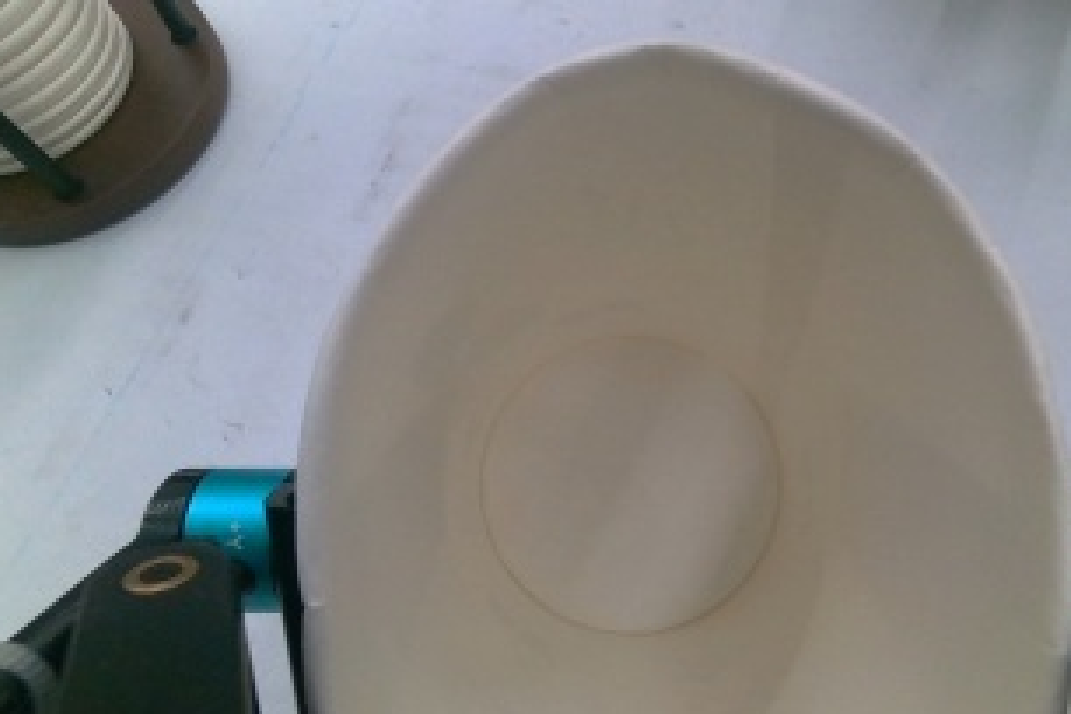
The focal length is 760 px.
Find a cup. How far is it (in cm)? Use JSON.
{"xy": [673, 509], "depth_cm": 11.7}
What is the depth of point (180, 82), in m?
0.236
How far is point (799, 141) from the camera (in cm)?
8.2
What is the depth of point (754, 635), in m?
0.108
